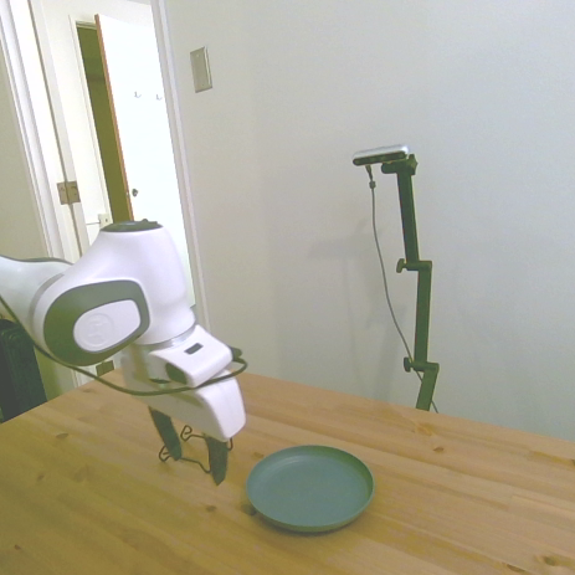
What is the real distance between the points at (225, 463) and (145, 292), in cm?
26.7
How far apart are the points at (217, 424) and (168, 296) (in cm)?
15.7
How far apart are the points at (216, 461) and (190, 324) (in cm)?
18.6
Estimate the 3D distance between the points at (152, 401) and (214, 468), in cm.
12.0
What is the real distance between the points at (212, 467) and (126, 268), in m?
0.289
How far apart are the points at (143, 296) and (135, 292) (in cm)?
1.1
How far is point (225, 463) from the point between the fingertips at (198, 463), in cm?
5.4
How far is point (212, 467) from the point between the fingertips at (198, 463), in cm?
5.4
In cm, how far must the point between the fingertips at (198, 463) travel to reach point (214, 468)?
5.6
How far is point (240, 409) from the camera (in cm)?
56.7
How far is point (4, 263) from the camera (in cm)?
54.5
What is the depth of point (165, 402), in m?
0.627
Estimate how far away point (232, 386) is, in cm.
55.9
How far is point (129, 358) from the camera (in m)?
0.647
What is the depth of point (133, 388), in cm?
67.5
